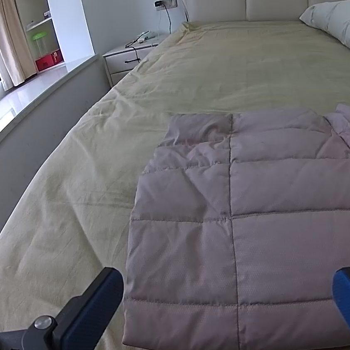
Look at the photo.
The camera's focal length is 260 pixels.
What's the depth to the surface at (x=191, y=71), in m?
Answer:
0.803 metres
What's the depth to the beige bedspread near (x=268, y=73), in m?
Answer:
0.707 metres
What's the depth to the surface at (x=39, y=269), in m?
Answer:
0.314 metres
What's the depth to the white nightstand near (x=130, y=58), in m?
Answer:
1.777 metres
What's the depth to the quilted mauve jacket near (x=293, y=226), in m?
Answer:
0.198 metres
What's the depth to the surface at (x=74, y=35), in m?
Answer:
1.804 metres
